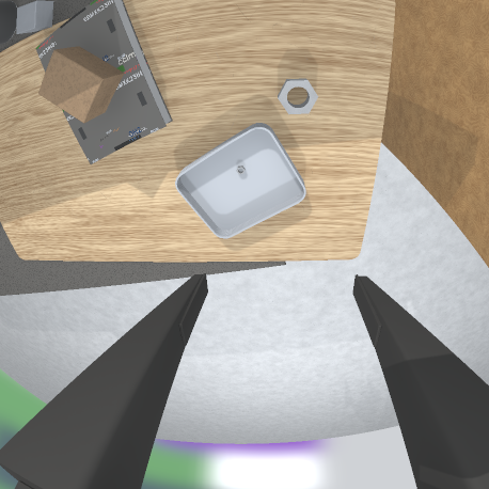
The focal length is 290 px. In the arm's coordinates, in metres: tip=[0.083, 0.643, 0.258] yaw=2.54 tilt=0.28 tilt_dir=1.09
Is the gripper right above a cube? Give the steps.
Cube: at (44, 21)
Going straight down, the gripper lands at: (275, 141)
Error right in the picture ≈ -0.286 m
Error up in the picture ≈ 0.200 m
Picture right, in the arm's axes = (cos(yaw), sin(yaw)) = (cos(2.54), sin(2.54)) = (-0.824, 0.566)
Picture up, in the arm's axes = (-sin(yaw), cos(yaw)) = (-0.566, -0.824)
Move = error right * picture right + error up * picture up = -0.286 * (-0.824, 0.566) + 0.200 * (-0.566, -0.824) = (0.122, -0.327) m
New position = tip + move = (0.083, 0.643) + (0.122, -0.327) = (0.205, 0.316) m
Length of the move = sqrt(0.122^2 + (-0.327)^2) = 0.349 m
Lined up (within 0.02 m)? 0.349 >= 0.02, so no
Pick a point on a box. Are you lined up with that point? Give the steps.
Box: at (79, 82)
Going straight down, the gripper lands at: (275, 141)
Error right in the picture ≈ -0.199 m
Error up in the picture ≈ 0.104 m
Picture right, in the arm's axes = (cos(yaw), sin(yaw)) = (cos(2.54), sin(2.54)) = (-0.824, 0.566)
Picture up, in the arm's axes = (-sin(yaw), cos(yaw)) = (-0.566, -0.824)
Move = error right * picture right + error up * picture up = -0.199 * (-0.824, 0.566) + 0.104 * (-0.566, -0.824) = (0.105, -0.198) m
New position = tip + move = (0.083, 0.643) + (0.105, -0.198) = (0.188, 0.445) m
Length of the move = sqrt(0.105^2 + (-0.198)^2) = 0.224 m
Lined up (within 0.02 m)? 0.224 >= 0.02, so no
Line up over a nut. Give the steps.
Nut: at (303, 106)
Going straight down, the gripper lands at: (275, 141)
Error right in the picture ≈ 0.030 m
Error up in the picture ≈ 0.048 m
Picture right, in the arm's axes = (cos(yaw), sin(yaw)) = (cos(2.54), sin(2.54)) = (-0.824, 0.566)
Picture up, in the arm's axes = (-sin(yaw), cos(yaw)) = (-0.566, -0.824)
Move = error right * picture right + error up * picture up = 0.030 * (-0.824, 0.566) + 0.048 * (-0.566, -0.824) = (-0.052, -0.023) m
New position = tip + move = (0.083, 0.643) + (-0.052, -0.023) = (0.031, 0.620) m
Length of the move = sqrt((-0.052)^2 + (-0.023)^2) = 0.057 m
Lined up already (within 0.02 m)? 0.057 >= 0.02, so no
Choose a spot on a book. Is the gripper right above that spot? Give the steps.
Book: at (135, 89)
Going straight down, the gripper lands at: (275, 141)
Error right in the picture ≈ -0.158 m
Error up in the picture ≈ 0.081 m
Picture right, in the arm's axes = (cos(yaw), sin(yaw)) = (cos(2.54), sin(2.54)) = (-0.824, 0.566)
Picture up, in the arm's axes = (-sin(yaw), cos(yaw)) = (-0.566, -0.824)
Move = error right * picture right + error up * picture up = -0.158 * (-0.824, 0.566) + 0.081 * (-0.566, -0.824) = (0.084, -0.156) m
New position = tip + move = (0.083, 0.643) + (0.084, -0.156) = (0.167, 0.487) m
Length of the move = sqrt(0.084^2 + (-0.156)^2) = 0.177 m
Lined up (within 0.02 m)? 0.177 >= 0.02, so no
